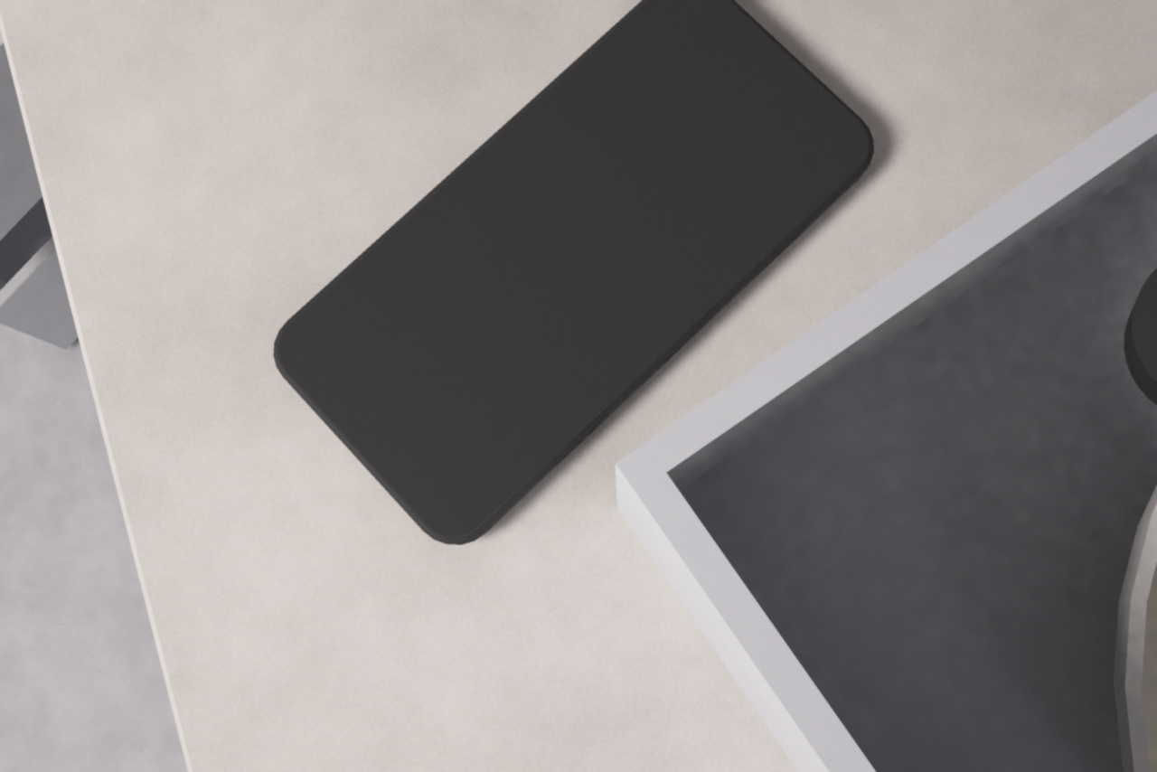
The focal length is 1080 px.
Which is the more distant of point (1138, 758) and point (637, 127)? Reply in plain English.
That's point (637, 127).
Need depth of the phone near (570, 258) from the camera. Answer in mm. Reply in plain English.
The depth is 283 mm.
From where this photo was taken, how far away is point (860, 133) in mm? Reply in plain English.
Around 286 mm.
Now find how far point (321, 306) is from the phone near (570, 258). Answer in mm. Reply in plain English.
Approximately 66 mm.
